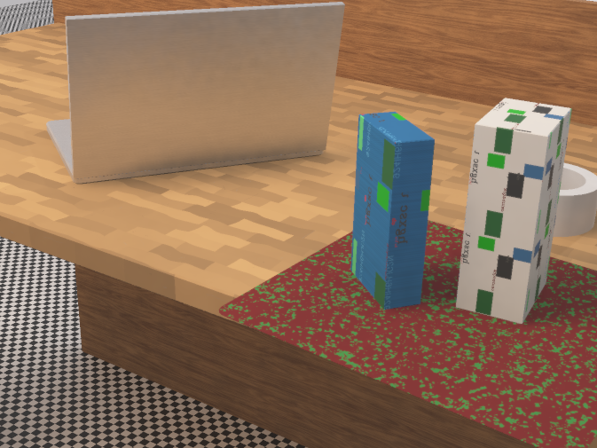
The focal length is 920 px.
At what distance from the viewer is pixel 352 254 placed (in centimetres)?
88.7

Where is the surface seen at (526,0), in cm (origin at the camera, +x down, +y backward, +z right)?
(-32.5, -133.3, 33.2)

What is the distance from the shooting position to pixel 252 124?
44.42 inches

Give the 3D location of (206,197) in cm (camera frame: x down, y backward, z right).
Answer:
(-3.1, -105.9, -10.6)

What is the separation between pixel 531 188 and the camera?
76.0cm

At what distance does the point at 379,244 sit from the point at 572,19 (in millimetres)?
658

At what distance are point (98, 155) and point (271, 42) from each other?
9.44 inches

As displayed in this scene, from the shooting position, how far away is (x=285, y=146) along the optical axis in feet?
3.826

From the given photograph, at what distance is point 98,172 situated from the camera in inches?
42.73

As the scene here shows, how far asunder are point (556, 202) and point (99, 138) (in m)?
0.521

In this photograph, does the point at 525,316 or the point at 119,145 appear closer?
the point at 525,316

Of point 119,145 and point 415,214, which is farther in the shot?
point 119,145

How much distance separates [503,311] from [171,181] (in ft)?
1.506

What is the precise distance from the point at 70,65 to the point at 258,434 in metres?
1.130

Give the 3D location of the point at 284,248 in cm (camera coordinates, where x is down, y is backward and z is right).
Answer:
(2.5, -94.0, -1.4)

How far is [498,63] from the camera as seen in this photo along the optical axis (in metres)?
1.388

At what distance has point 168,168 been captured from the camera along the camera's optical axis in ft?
3.669

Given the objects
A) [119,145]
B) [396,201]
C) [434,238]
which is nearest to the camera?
[396,201]

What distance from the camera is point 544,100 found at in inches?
53.88

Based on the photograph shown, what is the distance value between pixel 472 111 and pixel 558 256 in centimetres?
49.8

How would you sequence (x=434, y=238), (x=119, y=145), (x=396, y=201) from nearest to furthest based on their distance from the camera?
(x=396, y=201)
(x=434, y=238)
(x=119, y=145)

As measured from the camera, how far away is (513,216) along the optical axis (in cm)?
77.6
